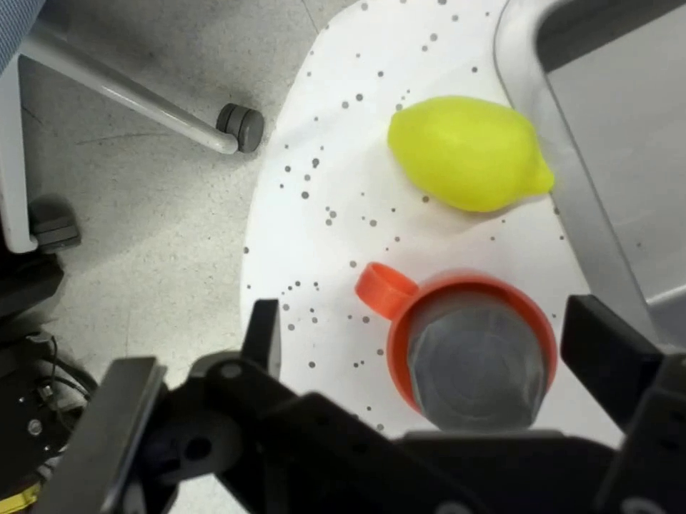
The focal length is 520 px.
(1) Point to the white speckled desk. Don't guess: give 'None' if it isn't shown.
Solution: (336,258)
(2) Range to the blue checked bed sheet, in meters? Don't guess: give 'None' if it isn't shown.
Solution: None
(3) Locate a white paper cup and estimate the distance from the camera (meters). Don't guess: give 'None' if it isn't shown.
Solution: None
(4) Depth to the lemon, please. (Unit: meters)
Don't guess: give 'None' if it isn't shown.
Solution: 0.176 m
